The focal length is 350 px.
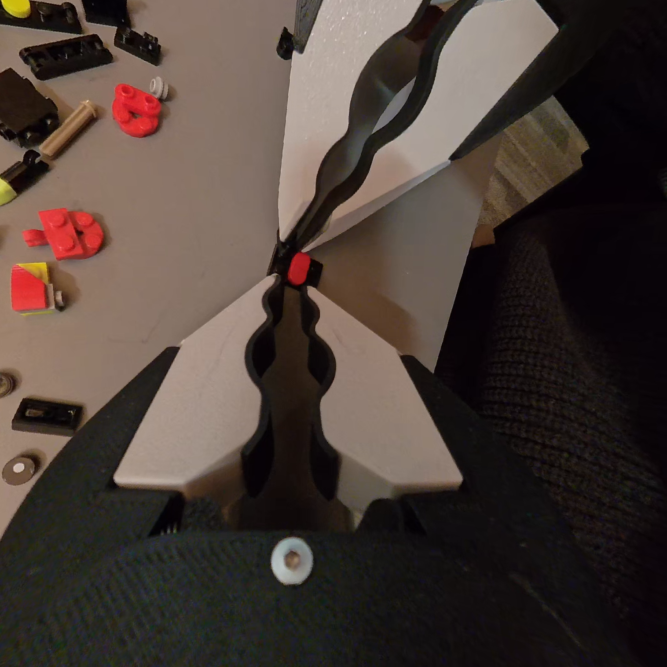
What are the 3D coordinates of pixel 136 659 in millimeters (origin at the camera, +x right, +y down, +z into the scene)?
(-23, 38, 41)

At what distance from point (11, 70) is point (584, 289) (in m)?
0.26

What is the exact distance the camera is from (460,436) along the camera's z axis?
77 millimetres

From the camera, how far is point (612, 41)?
0.718 feet

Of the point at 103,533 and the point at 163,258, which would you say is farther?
the point at 163,258

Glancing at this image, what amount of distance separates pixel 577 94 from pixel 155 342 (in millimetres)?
310

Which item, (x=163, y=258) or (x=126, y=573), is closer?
(x=126, y=573)

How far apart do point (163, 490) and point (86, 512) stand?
1.2cm

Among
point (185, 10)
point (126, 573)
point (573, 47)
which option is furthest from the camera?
point (185, 10)

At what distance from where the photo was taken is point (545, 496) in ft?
0.22

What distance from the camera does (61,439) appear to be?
104 millimetres

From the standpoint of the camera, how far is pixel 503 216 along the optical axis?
1.53 meters

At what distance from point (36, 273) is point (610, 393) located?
0.726 feet

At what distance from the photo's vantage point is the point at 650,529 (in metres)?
0.14

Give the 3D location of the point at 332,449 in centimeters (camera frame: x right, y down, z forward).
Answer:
(-0.1, 2.3, 7.2)

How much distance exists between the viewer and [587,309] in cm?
19.1

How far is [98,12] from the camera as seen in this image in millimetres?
121

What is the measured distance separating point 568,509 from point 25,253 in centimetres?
21.0

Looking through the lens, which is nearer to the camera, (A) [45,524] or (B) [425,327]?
(A) [45,524]

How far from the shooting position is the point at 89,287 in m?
0.11

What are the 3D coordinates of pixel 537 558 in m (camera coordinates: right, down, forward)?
(0.030, 0.034, 0.059)

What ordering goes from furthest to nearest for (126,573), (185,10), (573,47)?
(185,10)
(573,47)
(126,573)

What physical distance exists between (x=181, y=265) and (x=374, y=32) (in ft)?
0.32
